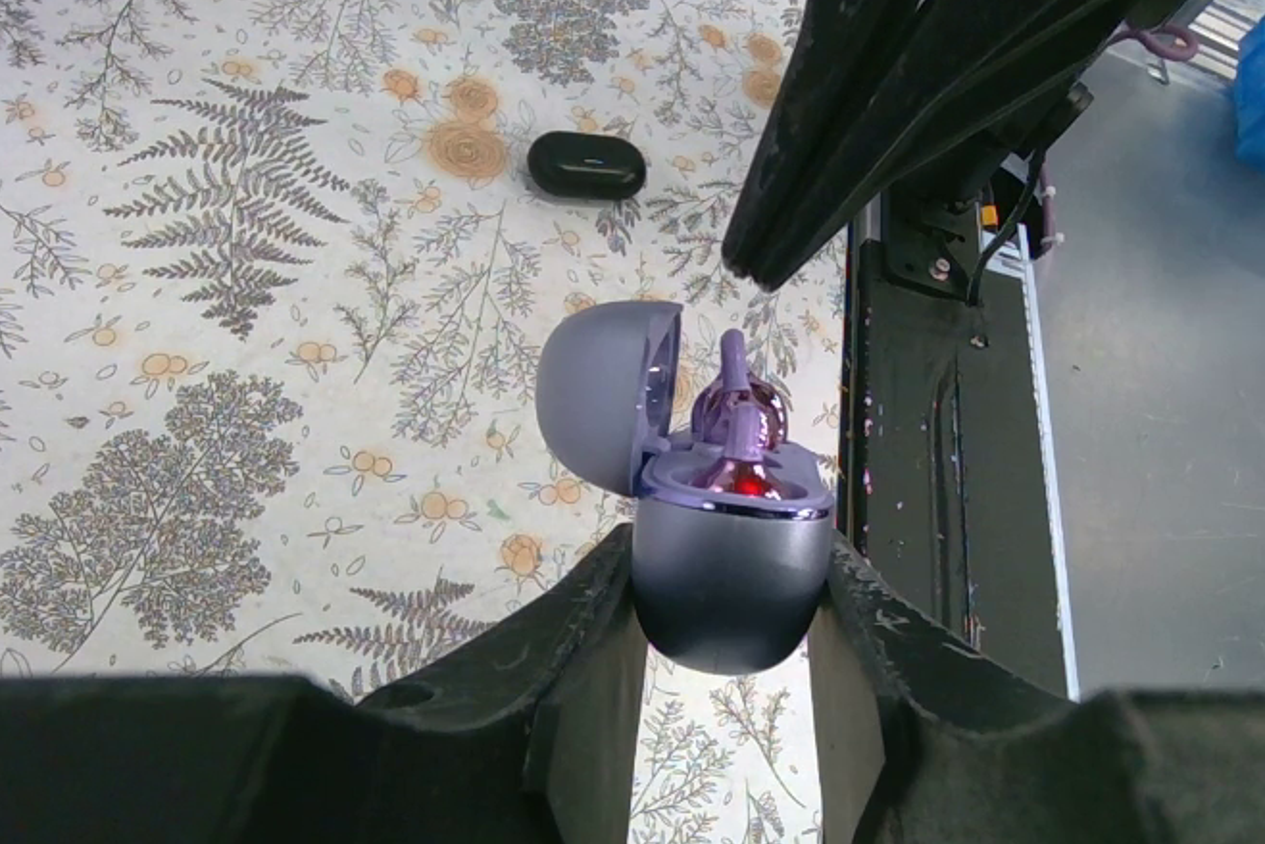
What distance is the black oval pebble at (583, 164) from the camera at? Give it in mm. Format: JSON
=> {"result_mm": 457}
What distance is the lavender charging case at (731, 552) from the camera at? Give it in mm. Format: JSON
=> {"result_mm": 103}
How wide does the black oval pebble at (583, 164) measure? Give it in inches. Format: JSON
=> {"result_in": 1.4}
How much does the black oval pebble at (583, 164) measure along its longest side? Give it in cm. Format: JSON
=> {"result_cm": 6.5}
